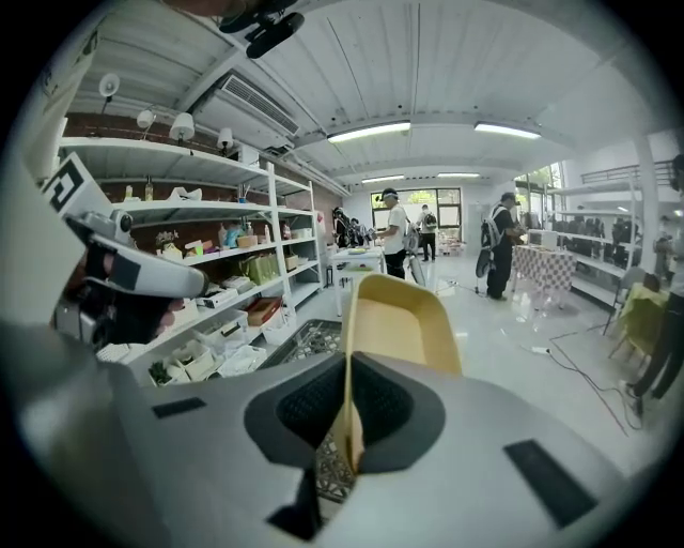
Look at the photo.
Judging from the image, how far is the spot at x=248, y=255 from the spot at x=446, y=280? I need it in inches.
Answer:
129.1
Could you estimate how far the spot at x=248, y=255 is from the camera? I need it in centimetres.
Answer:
166.9
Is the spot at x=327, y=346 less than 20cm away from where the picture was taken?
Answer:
No
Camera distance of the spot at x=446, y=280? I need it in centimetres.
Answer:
282.7
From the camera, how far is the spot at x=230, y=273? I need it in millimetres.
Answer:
1625
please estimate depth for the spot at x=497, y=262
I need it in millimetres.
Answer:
1739
